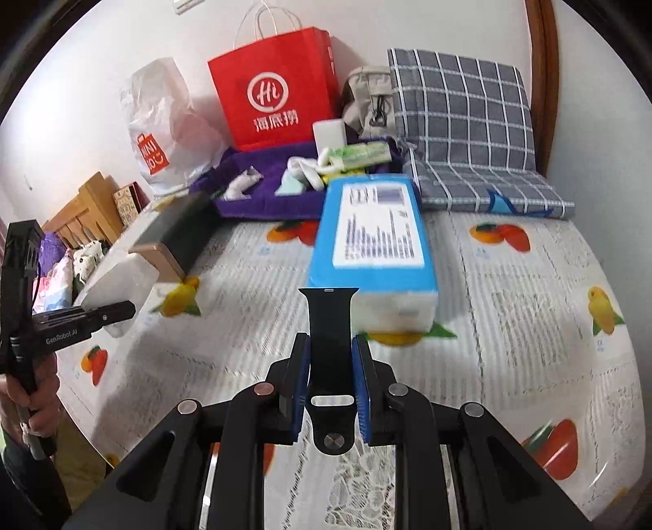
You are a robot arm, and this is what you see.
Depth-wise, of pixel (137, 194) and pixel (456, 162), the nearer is pixel (456, 162).
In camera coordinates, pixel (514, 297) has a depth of 19.3 centimeters.
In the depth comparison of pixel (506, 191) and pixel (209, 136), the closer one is pixel (506, 191).
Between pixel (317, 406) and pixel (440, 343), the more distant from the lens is pixel (440, 343).
